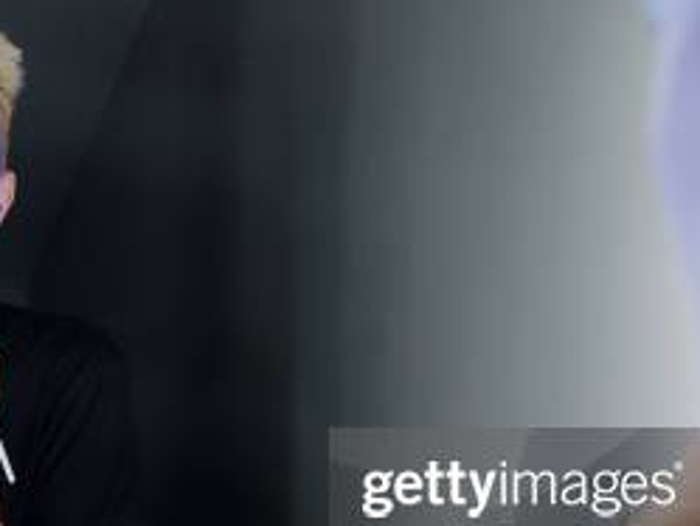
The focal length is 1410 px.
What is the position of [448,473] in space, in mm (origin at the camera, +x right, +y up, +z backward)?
(60, -131, -884)

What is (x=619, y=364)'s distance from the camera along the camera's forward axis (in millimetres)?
875

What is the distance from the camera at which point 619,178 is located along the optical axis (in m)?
0.87

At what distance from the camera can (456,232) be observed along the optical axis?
0.93 meters

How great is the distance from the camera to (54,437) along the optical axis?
0.88 m

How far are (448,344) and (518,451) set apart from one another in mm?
80

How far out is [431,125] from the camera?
929 mm

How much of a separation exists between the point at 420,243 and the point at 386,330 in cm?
6

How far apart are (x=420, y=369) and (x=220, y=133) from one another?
0.20 m

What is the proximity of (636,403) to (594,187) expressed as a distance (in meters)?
0.13

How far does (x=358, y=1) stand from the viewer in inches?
36.6

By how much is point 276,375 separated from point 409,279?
0.35ft

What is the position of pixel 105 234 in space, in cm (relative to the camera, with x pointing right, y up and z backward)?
(-15, 2, -88)

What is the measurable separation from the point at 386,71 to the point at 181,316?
0.68 feet

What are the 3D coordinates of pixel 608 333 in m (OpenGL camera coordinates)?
(0.16, -0.04, -0.88)

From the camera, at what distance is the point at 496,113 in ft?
3.04

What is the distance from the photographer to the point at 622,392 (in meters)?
0.87

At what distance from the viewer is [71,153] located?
0.88m
